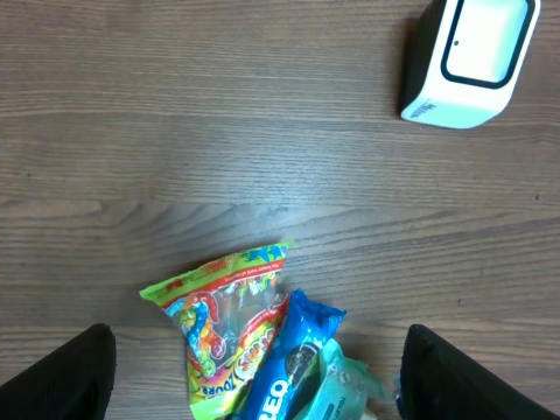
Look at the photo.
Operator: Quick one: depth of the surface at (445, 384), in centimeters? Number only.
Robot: 7.3
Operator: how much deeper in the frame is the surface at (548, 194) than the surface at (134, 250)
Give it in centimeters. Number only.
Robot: 8.5
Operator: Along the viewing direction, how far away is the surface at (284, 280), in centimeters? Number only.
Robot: 39.3
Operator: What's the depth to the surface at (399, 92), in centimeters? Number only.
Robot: 42.4
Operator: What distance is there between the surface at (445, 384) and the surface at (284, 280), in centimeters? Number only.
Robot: 32.4
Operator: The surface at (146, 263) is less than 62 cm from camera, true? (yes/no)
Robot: Yes
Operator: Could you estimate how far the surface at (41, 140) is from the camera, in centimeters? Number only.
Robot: 35.5
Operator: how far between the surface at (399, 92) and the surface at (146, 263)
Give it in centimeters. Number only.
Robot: 32.4
